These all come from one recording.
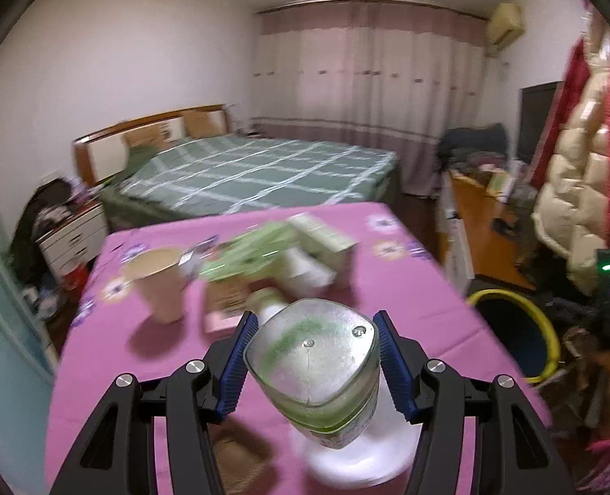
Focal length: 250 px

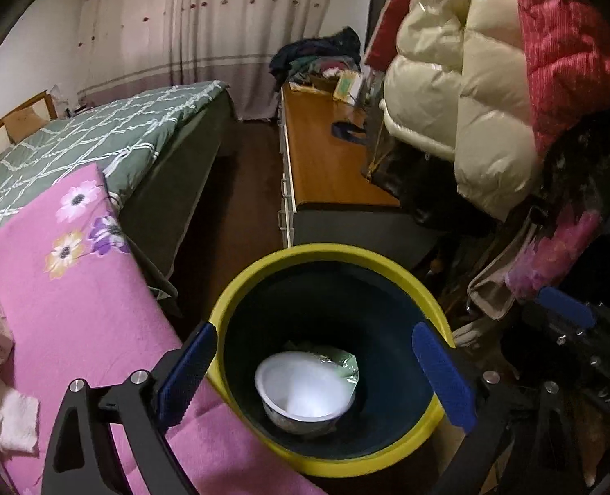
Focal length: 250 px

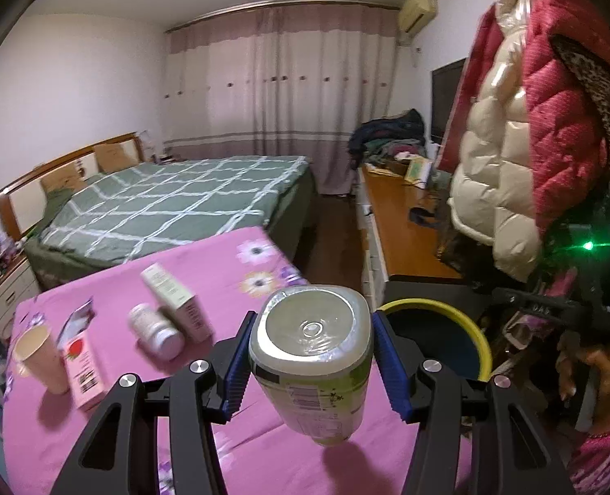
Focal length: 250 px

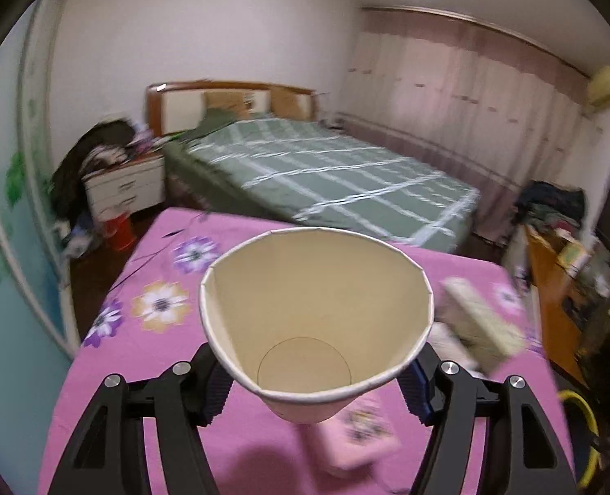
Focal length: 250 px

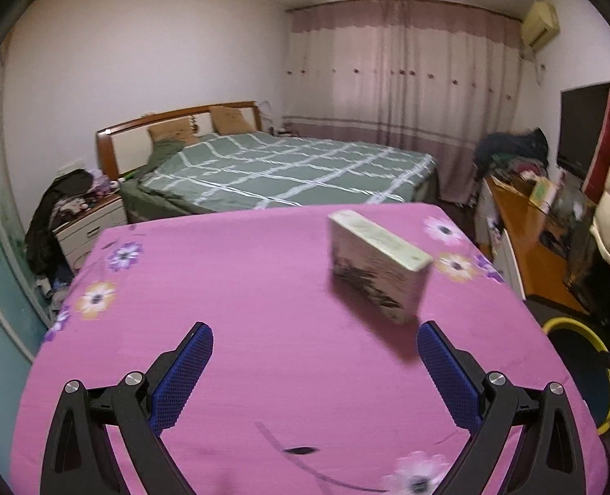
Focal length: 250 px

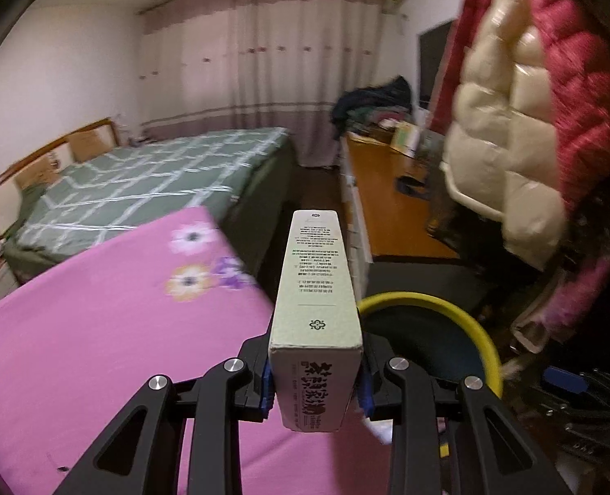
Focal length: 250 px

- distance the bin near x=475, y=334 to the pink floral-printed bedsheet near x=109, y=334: 18.6 inches
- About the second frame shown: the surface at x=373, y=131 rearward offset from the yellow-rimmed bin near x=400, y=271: 14.2 inches
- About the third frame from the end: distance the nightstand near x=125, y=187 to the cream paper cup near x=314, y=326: 70.8 inches
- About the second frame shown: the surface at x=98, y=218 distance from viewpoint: 8.1 inches
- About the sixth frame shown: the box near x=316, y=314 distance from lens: 3.4 inches
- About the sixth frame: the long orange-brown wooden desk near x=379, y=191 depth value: 37.0 inches
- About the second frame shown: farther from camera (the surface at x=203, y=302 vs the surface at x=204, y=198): the surface at x=204, y=198
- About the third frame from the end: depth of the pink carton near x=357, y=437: 5.1 inches
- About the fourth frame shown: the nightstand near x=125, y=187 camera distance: 53.4 inches
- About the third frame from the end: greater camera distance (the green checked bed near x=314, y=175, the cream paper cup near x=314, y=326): the green checked bed
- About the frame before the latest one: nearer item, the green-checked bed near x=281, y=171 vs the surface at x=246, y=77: the green-checked bed near x=281, y=171
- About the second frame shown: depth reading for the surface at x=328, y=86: 56.1 inches
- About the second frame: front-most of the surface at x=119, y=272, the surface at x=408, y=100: the surface at x=119, y=272
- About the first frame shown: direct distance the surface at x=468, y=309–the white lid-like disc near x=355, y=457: 10.6 inches
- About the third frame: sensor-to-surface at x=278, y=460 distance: 6.8 inches
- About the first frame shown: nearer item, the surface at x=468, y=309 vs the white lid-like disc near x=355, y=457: the white lid-like disc near x=355, y=457
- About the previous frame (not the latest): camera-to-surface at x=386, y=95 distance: 97.1 inches
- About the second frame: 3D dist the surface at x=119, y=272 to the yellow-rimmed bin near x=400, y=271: 11.1 inches
